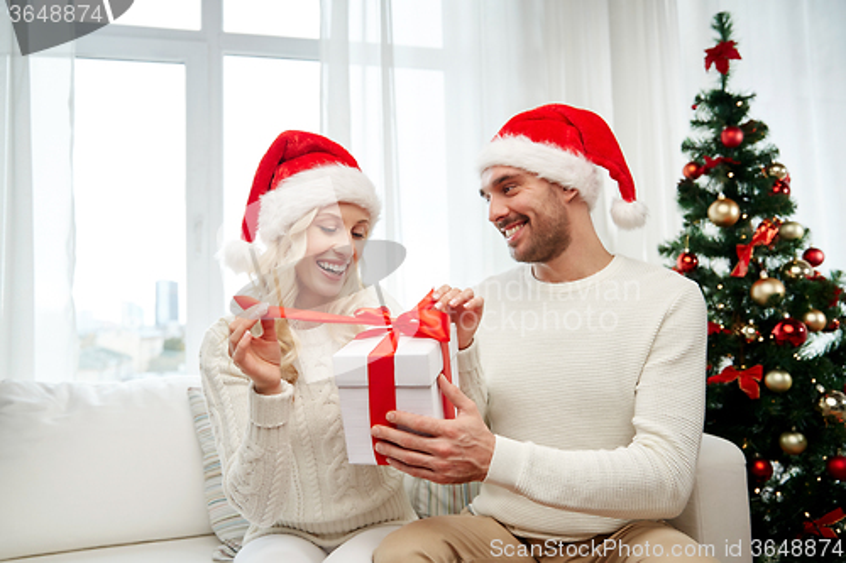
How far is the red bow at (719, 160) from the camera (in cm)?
194.6
